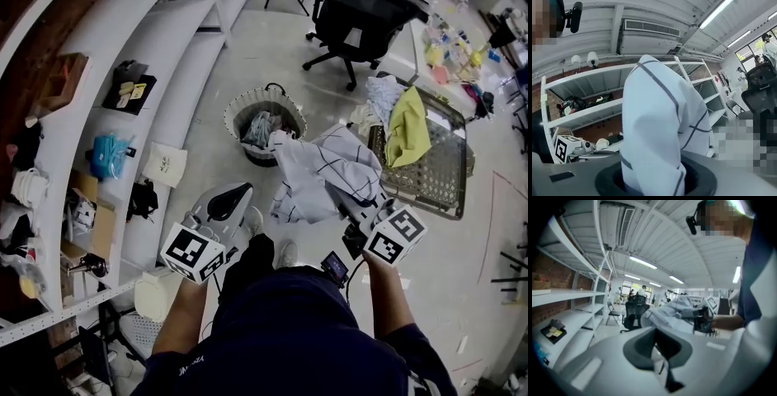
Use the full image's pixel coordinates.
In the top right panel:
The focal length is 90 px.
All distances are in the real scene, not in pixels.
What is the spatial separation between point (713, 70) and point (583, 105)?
189.85 inches

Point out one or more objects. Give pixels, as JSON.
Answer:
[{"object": "shirt", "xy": [657, 125]}]

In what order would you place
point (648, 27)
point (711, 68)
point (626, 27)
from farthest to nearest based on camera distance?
point (711, 68) > point (648, 27) > point (626, 27)

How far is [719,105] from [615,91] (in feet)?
7.933

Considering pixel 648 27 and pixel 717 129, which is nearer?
pixel 648 27

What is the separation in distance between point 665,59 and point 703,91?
1369 millimetres

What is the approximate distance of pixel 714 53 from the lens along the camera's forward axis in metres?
3.913

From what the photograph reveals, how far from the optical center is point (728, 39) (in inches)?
97.76

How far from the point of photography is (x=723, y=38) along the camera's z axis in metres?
2.597

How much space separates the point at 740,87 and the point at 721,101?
2.758 m

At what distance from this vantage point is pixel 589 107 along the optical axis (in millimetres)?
738

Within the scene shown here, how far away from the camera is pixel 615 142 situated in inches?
36.03

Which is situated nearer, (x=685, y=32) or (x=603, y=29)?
(x=603, y=29)

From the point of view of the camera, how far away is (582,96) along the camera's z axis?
1177 mm

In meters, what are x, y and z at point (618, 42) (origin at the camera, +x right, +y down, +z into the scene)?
(-0.745, -1.130, 1.598)

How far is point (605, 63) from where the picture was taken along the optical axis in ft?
5.455

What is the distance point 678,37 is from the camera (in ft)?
7.296

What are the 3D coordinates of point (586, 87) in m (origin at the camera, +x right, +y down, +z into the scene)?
(-0.930, -0.161, 1.062)
